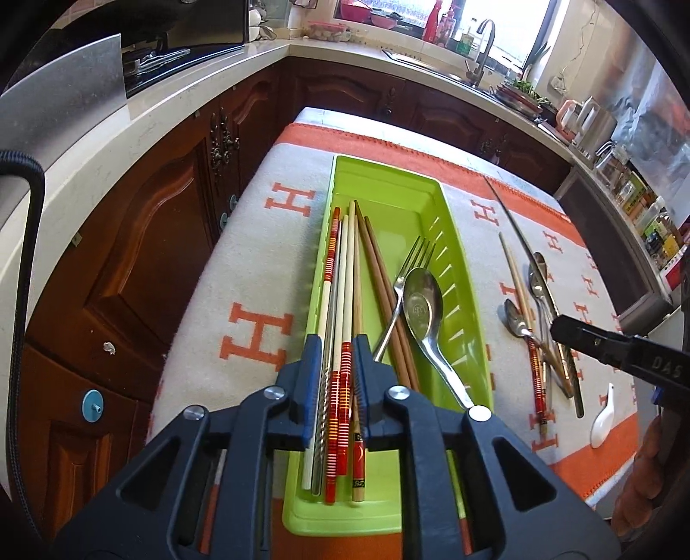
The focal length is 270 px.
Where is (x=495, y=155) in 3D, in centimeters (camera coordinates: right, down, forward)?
(55.3, -40.2, 74.8)

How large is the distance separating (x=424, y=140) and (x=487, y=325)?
0.387 m

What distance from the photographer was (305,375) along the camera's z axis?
88 millimetres

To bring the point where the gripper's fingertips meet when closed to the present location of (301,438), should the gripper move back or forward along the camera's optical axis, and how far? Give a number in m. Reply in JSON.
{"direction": "back", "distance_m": 0.067}

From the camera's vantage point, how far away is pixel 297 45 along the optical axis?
0.531 m

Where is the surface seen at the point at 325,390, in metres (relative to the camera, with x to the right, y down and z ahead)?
(-0.008, 0.076, 0.155)

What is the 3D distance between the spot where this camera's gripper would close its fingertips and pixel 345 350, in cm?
4.7

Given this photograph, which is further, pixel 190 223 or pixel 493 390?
pixel 190 223

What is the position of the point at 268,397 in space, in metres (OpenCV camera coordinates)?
(-0.022, 0.040, 0.074)

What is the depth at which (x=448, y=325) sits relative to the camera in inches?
7.60

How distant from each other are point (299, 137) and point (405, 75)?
1.633 feet

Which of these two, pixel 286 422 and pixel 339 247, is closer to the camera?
pixel 286 422

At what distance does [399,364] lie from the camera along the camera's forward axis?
17.4 cm

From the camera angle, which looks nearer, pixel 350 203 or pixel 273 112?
pixel 350 203

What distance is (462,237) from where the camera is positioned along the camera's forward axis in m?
0.290

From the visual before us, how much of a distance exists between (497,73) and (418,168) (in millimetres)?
1222

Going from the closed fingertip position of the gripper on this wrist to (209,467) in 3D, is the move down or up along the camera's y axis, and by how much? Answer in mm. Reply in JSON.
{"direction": "down", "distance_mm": 23}

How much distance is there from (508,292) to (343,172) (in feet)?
0.741

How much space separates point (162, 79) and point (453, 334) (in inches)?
18.08

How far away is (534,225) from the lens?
37.1 centimetres

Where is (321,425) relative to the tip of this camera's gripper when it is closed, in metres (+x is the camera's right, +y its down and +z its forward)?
(-0.010, 0.060, 0.010)

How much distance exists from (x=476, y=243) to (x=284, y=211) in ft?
0.737

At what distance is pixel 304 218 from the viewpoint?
0.252 meters

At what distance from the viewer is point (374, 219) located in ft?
0.877

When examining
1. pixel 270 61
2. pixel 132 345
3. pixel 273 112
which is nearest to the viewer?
pixel 132 345

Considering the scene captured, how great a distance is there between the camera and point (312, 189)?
281 mm

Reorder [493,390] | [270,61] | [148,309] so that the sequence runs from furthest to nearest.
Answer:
[270,61] > [148,309] > [493,390]
